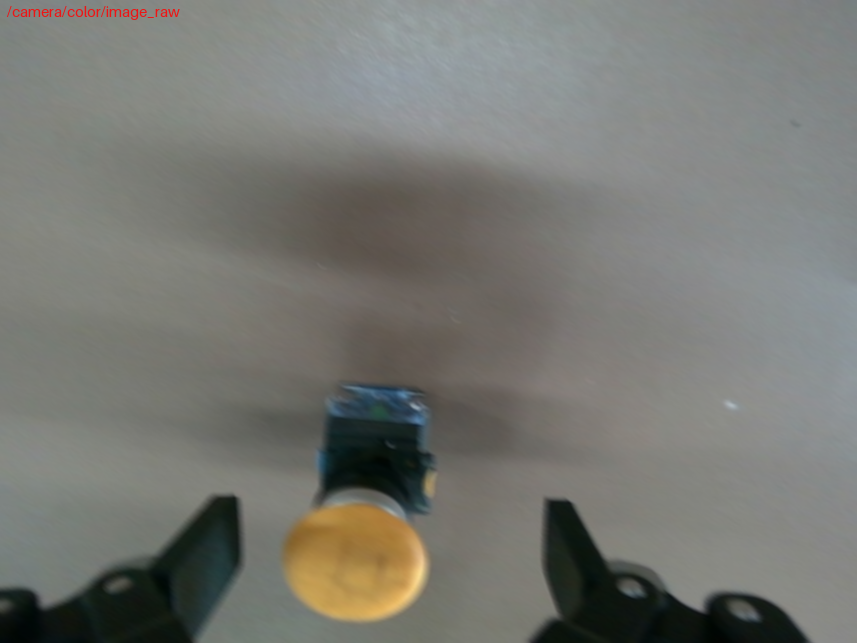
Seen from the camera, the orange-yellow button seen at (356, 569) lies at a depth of 131 mm.
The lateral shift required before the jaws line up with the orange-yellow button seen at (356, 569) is 9 mm to the left.
